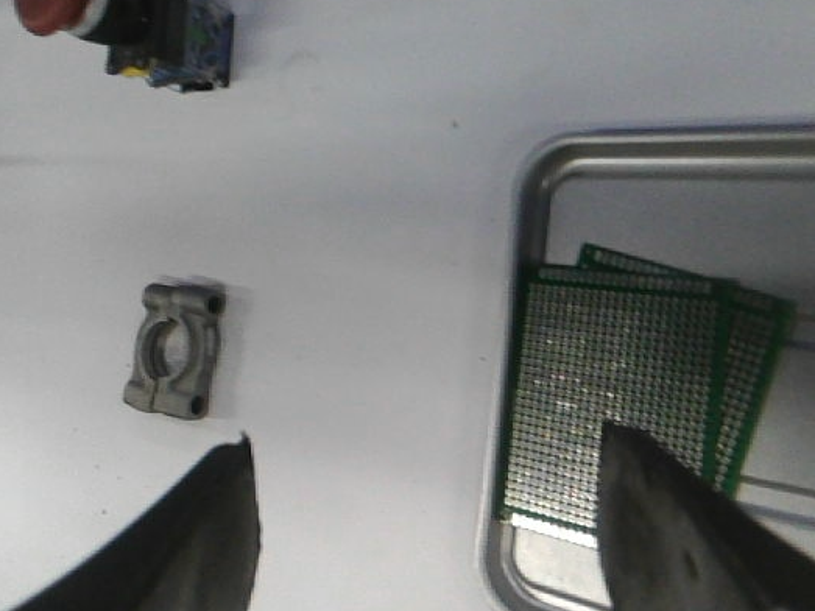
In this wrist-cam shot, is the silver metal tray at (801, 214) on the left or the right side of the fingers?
right
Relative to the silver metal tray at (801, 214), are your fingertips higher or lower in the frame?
lower
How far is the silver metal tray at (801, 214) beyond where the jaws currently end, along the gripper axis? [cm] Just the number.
9.9
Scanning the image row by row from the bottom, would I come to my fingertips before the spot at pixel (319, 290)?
yes
